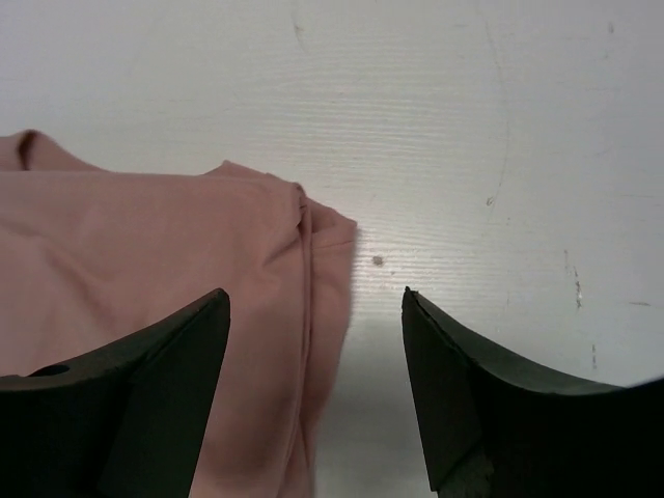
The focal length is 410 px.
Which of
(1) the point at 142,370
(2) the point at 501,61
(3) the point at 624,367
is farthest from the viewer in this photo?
(2) the point at 501,61

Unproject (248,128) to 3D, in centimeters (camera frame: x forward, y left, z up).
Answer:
(25.8, 5.3, 8.1)

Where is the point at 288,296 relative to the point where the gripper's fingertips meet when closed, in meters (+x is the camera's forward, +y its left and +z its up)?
(0.056, 0.016, -0.004)

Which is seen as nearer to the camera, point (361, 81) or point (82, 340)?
point (82, 340)

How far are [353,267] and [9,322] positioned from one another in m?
0.199

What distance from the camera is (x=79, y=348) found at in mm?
217

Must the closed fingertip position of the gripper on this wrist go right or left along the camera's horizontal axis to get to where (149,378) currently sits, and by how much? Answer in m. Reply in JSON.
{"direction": "left", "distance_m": 0.032}

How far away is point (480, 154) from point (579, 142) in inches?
2.24

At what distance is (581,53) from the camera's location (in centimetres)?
24.3

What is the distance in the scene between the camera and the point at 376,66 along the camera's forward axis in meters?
0.255

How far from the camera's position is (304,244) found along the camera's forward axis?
0.690 ft

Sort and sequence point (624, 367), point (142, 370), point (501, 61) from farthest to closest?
point (501, 61) → point (624, 367) → point (142, 370)

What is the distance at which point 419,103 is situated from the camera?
249mm

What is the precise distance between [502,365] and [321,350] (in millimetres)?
151

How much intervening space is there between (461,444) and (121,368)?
0.069 m

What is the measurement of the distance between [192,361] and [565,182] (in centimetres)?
22.4

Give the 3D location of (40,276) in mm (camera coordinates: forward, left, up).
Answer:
(227, 164, -12)

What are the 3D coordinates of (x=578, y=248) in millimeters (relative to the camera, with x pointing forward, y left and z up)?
(227, -139, 4)

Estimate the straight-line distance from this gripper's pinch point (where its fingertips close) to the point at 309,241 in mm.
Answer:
69

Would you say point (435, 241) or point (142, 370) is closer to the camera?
point (142, 370)

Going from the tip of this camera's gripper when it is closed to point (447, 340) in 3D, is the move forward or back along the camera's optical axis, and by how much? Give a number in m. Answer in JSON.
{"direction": "back", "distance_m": 0.053}

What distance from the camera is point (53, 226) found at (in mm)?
224

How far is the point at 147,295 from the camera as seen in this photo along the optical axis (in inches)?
8.45

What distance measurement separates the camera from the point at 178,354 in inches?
3.94

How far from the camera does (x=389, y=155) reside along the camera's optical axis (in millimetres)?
246

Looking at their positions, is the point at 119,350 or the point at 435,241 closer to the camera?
the point at 119,350

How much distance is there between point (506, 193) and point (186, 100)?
21.0cm
